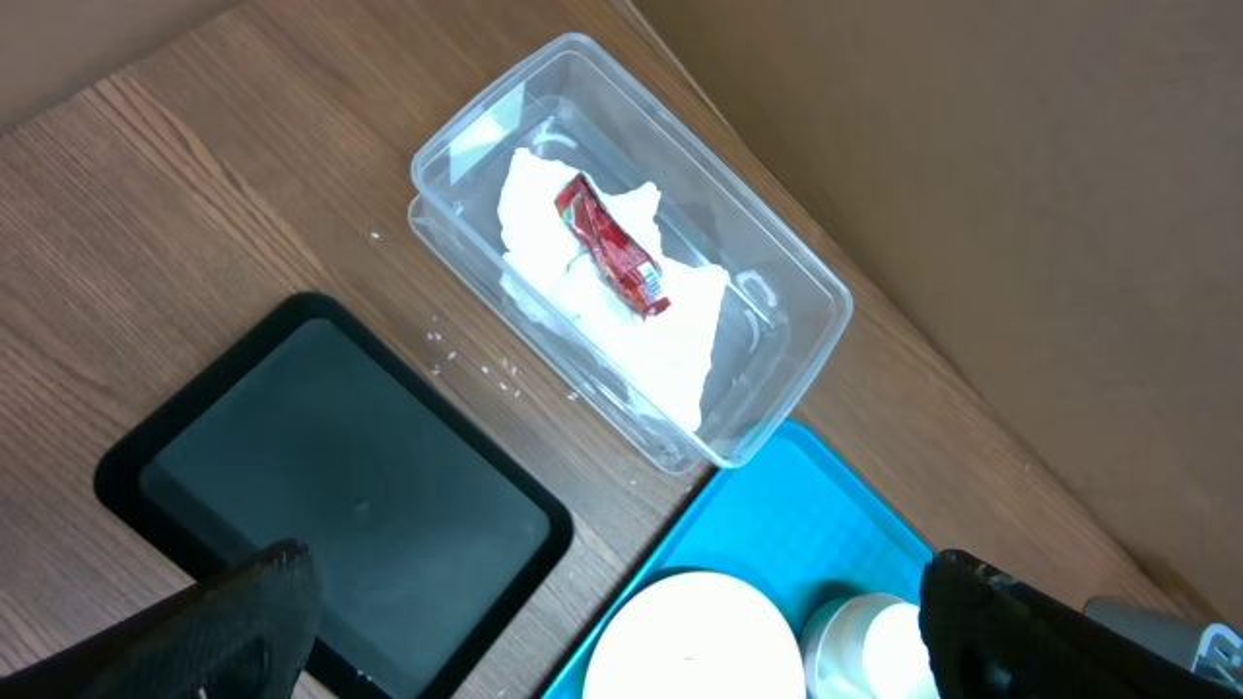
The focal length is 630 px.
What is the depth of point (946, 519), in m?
0.623
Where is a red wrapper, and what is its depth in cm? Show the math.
Position in the image: (628, 265)
Edge pixels: (565, 188), (662, 309)
Span in the image = √((662 − 565)² + (309 − 188)²) = 155 px
Physical span ≈ 13.4 cm
Distance = focal length × physical span ÷ span in the image = 630 × 13.4 ÷ 155 = 54.5 cm
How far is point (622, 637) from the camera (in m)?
0.490
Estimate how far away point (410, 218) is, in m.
0.516
